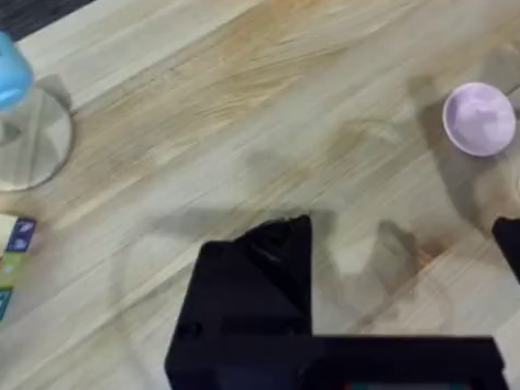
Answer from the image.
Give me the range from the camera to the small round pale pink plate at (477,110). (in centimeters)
Close to 51.1 cm.
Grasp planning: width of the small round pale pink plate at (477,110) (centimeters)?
About 9.5 cm across.
